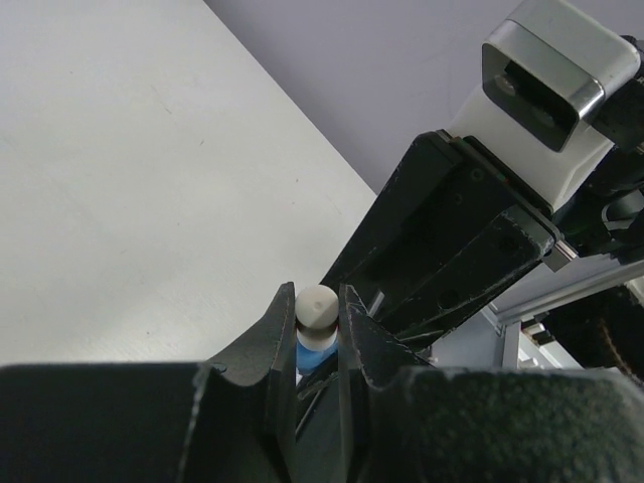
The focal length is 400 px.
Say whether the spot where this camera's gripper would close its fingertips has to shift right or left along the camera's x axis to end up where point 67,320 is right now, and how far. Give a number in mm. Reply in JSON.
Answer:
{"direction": "left", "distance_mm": 253}

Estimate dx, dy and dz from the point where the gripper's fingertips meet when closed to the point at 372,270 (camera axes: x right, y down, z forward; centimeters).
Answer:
(2.6, -0.6, 4.6)

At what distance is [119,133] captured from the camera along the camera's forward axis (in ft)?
1.724

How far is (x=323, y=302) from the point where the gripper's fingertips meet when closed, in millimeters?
20

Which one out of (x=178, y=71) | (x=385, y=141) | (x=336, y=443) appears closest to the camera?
(x=336, y=443)

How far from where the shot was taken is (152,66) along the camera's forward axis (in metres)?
0.619

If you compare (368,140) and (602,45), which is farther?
(368,140)

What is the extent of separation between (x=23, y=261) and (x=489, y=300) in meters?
0.429

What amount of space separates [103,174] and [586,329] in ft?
6.763

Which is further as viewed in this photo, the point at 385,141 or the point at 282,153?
the point at 385,141

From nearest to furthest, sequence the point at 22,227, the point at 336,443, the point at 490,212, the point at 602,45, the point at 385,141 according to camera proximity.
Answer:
the point at 602,45, the point at 490,212, the point at 22,227, the point at 336,443, the point at 385,141

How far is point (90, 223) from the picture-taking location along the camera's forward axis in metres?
0.446

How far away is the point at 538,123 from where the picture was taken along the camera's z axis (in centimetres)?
14.4

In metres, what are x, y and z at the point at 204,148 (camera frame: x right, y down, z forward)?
(-0.183, -0.153, 0.607)

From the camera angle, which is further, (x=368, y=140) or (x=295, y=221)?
(x=368, y=140)

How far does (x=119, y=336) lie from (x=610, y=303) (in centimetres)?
203.9

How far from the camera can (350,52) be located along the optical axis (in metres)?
0.766

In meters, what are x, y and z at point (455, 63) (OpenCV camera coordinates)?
(0.235, -0.328, 0.699)

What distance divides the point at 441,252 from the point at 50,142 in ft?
1.586

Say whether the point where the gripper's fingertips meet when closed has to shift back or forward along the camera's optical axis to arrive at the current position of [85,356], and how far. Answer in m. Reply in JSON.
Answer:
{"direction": "forward", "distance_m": 0.235}

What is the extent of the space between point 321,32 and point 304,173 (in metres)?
0.292

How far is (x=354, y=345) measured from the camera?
0.294 ft

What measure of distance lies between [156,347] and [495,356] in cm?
68.9

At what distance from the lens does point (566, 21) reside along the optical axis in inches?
4.84

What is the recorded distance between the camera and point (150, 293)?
0.453 metres

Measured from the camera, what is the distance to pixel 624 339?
1.698 meters

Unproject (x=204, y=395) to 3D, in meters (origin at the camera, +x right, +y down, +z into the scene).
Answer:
(-0.011, 0.014, 0.038)
